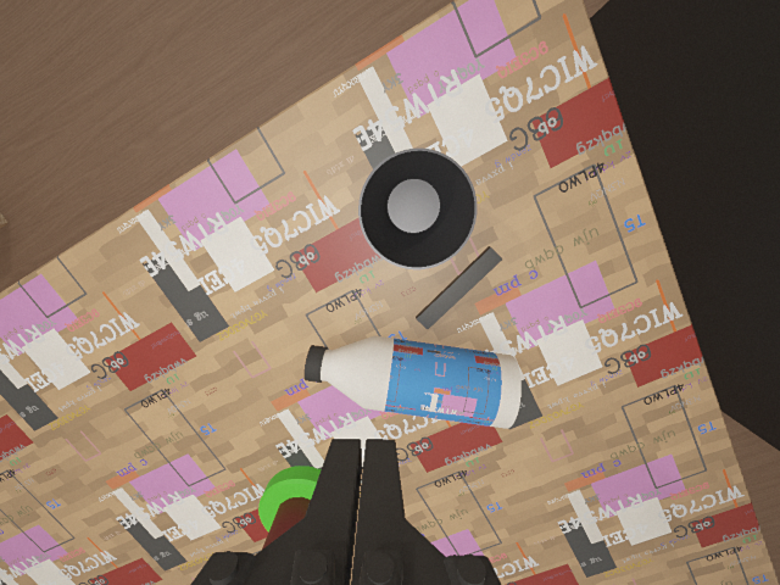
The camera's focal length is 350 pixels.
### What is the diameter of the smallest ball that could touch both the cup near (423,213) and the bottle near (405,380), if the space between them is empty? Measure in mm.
77

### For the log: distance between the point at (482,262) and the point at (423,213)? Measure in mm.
63

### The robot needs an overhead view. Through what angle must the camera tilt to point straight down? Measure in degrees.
16

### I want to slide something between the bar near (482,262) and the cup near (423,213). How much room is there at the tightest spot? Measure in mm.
44

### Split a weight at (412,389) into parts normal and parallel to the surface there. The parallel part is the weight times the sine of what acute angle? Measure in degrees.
12

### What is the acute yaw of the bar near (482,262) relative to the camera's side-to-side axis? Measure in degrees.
47

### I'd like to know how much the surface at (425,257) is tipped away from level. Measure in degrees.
84

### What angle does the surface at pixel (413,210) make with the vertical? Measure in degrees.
90

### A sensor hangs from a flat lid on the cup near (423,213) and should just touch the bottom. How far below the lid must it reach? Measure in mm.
79

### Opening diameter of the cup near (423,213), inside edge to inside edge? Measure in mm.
67

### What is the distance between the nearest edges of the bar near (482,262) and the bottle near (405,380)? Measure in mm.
12

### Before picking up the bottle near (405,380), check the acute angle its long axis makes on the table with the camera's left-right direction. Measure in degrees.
8

